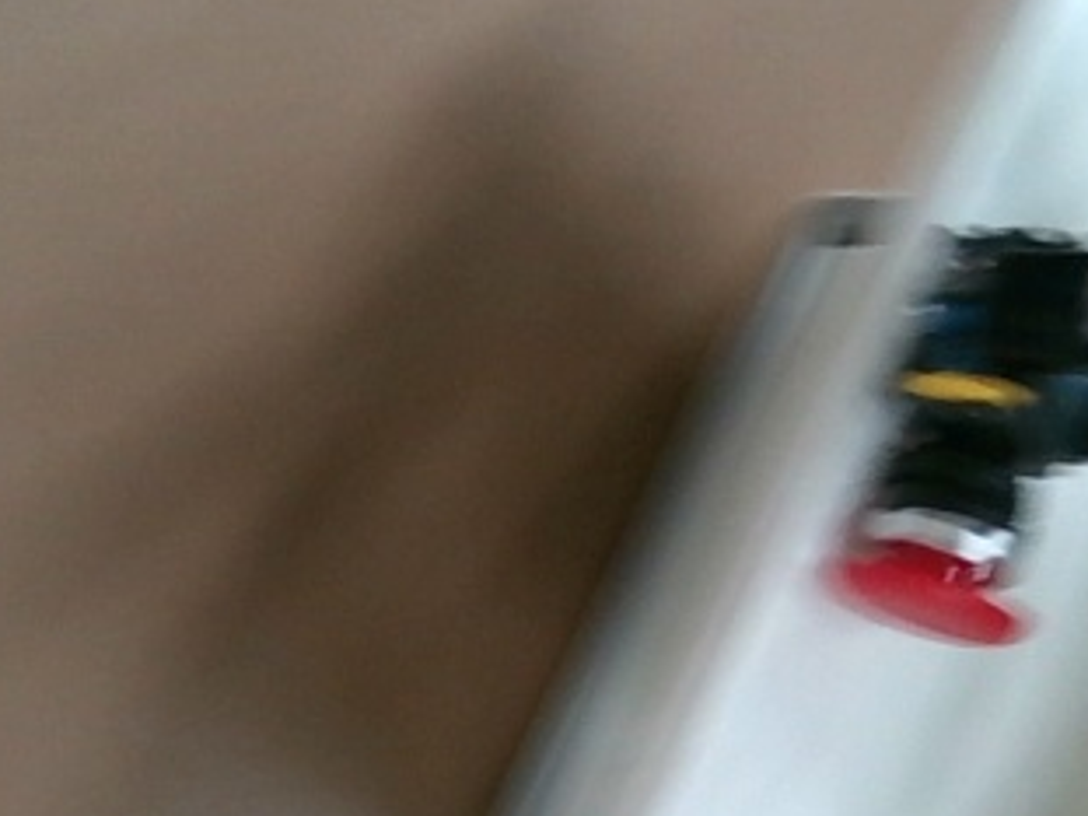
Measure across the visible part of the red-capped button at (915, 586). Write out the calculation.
Real size ≈ 4.8 cm
Opposite edges: (834, 564), (1027, 617)
Size in pixels = √((1027 − 834)² + (617 − 564)²) = 200 px
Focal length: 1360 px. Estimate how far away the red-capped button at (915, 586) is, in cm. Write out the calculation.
Distance = focal length × real size / size in pixels = 1360 × 4.8 / 200 = 32.6 cm
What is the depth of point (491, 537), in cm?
41.8
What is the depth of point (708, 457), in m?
0.47
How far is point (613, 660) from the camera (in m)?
0.47
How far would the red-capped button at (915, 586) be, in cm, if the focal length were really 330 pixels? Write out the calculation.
Distance = focal length × real size / size in pixels = 330 × 4.8 / 200 = 7.9 cm
